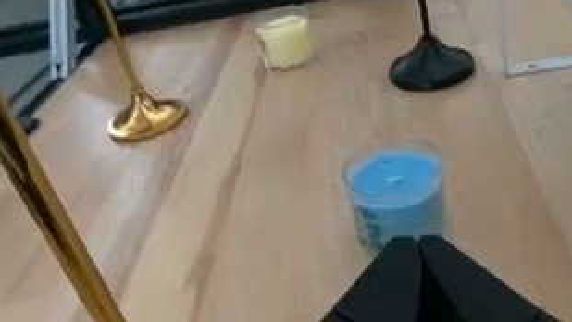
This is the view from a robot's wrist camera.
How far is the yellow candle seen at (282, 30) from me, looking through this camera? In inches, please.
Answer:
Looks like 21.3 in.
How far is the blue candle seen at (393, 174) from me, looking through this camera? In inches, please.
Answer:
Looks like 12.3 in.
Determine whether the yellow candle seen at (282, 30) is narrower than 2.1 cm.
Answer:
No
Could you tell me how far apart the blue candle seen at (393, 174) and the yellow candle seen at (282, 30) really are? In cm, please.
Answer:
About 27.4 cm, straight-line.
